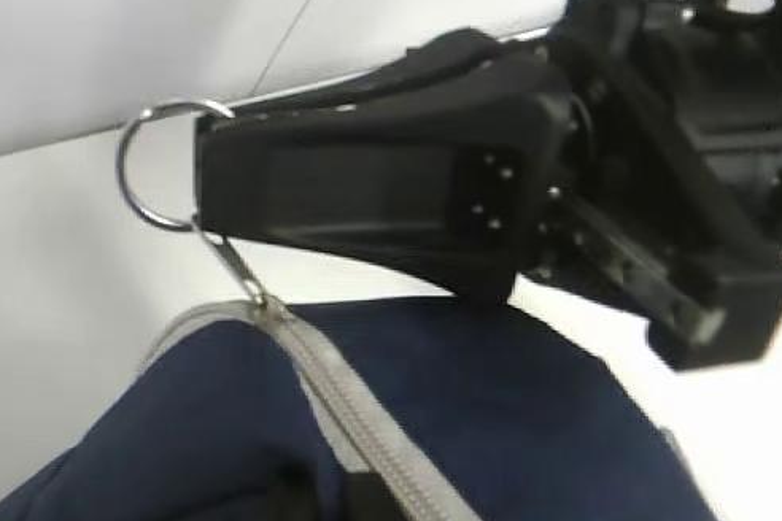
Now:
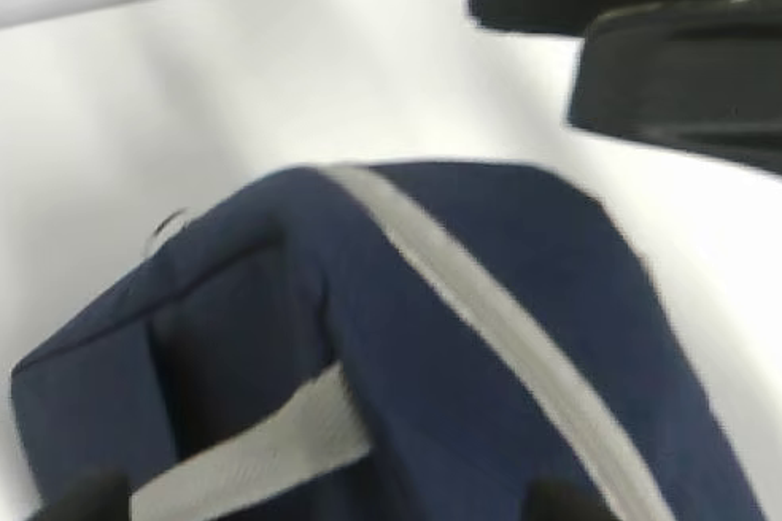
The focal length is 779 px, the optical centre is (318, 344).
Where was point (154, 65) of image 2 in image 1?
[31, 252]
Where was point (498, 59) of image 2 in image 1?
hidden
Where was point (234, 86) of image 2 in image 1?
[126, 268]
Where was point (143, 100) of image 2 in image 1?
[17, 292]
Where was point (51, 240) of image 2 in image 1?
out of view
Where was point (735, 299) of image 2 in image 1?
[691, 455]
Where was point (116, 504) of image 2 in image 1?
on the gripper
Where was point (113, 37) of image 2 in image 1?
out of view
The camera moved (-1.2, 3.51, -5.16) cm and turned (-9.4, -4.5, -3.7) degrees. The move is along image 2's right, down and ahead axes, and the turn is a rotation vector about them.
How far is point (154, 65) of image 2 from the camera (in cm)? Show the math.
Same point in image 1: (31, 252)
Lens distortion: small
Corrected for the turn = (31, 252) rotated by (9.4, 4.5, 3.7) degrees = (101, 106)
Disparity in x = 101 - 154 = -53 px
Pixels from centre = 101 - 318 = -217 px
Depth = (focal length * move right - pixels from centre * move ahead) / disparity = (779 * (-1.2) - (-217) * (-5.16)) / (-53) = (-934.8 - 1119.72) / (-53) = -2054.52 / (-53) = 38.8 cm
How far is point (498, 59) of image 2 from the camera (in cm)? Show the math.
Same point in image 1: hidden, so can't triangulate
Estimated depth ~ 47.8 cm
